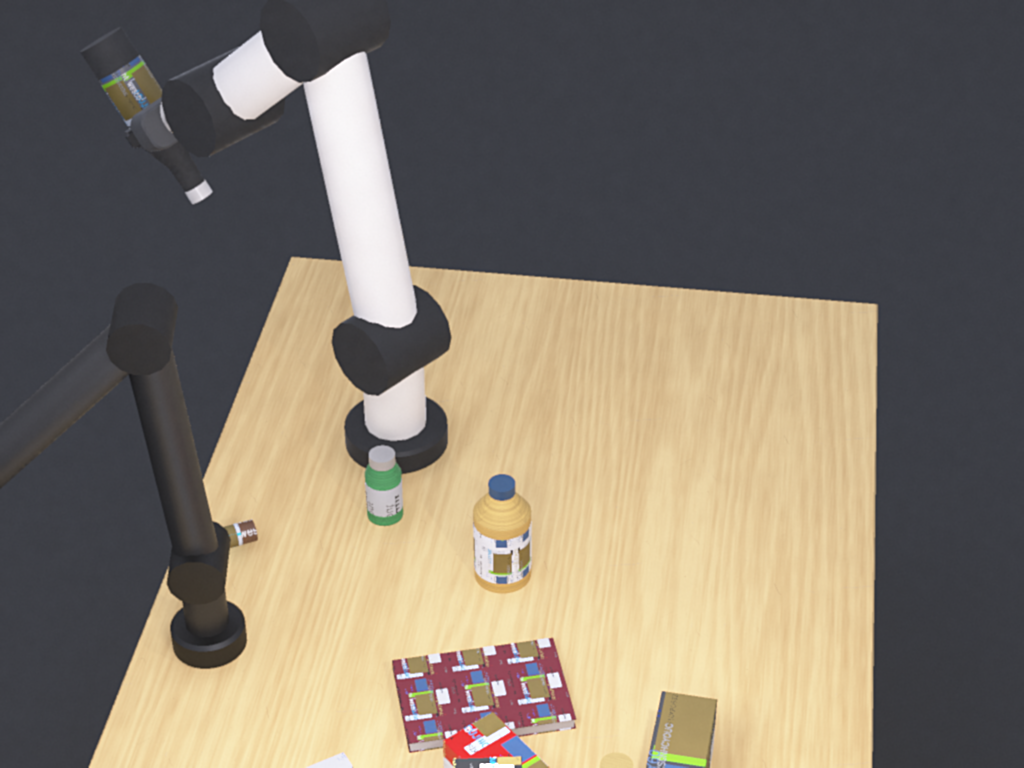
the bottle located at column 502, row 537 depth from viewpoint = 7.4 ft
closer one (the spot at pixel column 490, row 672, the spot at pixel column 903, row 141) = The spot at pixel column 490, row 672
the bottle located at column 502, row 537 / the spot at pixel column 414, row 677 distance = 0.6 ft
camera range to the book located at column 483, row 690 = 7.2 ft
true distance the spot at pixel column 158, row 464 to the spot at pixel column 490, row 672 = 1.4 ft
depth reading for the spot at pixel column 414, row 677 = 7.2 ft
